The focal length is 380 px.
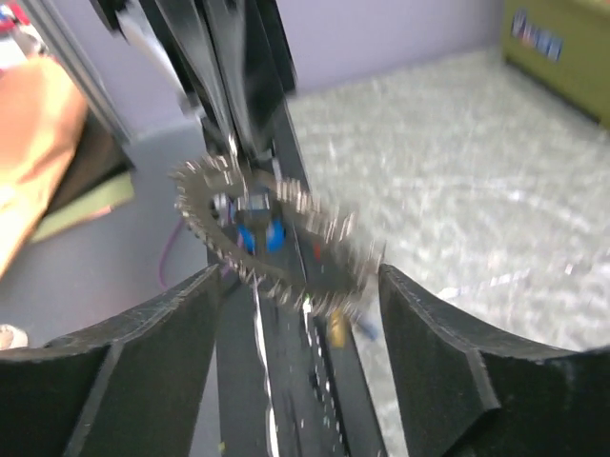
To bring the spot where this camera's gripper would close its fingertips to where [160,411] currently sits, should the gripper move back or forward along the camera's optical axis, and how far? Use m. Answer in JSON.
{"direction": "back", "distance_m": 0.059}

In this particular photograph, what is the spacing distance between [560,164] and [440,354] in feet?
1.85

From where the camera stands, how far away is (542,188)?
501mm

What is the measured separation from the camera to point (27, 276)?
1.833ft

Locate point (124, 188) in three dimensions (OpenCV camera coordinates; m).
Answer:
(-0.328, -0.066, 0.651)

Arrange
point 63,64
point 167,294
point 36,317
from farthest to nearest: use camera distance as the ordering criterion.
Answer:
point 63,64
point 36,317
point 167,294

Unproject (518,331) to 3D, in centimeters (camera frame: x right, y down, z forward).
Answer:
(21.5, 10.9, 38.6)

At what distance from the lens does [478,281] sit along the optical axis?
1.412ft

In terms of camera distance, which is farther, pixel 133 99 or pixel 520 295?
pixel 133 99

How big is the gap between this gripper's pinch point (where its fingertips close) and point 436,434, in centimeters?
8.0

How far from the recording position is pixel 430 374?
84 mm

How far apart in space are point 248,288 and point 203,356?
0.36m

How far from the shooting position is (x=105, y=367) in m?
0.07

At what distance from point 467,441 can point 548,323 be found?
0.39 meters

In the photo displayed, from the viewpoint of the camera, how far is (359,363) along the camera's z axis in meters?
0.40

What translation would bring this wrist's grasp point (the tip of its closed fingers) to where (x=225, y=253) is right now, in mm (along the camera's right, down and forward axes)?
(-32, -7, 13)

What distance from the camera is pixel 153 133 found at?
0.76 m

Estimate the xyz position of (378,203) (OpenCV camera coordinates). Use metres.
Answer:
(0.095, -0.034, 0.537)

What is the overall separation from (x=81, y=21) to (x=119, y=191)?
28.4 cm

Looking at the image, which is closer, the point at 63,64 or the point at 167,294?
the point at 167,294

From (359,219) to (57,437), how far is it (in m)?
0.48

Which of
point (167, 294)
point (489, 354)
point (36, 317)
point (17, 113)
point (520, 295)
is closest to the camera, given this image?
point (489, 354)

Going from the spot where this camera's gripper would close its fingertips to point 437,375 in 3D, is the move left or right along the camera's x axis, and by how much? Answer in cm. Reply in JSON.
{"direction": "right", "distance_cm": 3.2}

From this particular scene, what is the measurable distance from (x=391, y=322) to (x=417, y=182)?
45.3 centimetres

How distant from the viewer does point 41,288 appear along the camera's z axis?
1.768ft

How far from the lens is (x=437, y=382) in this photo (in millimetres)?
79

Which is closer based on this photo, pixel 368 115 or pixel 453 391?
pixel 453 391
